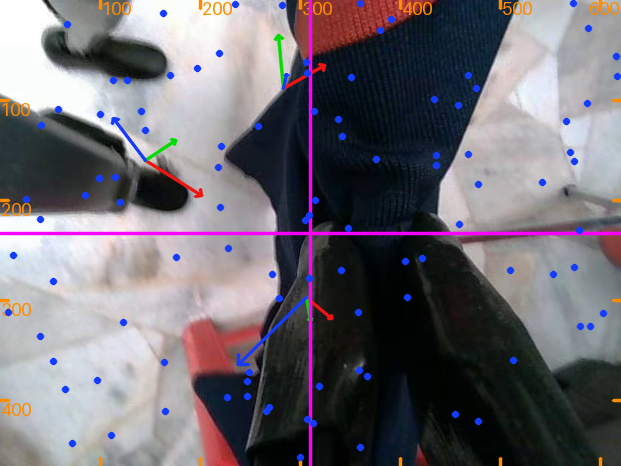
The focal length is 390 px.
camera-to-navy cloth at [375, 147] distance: 2.9 inches.
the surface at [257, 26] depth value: 27.3 inches.
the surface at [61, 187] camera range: 10.9 inches.
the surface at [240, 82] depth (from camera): 27.2 inches.
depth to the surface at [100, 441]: 26.0 inches.
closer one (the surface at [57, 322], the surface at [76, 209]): The surface at [76, 209].
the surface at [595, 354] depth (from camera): 36.0 inches.
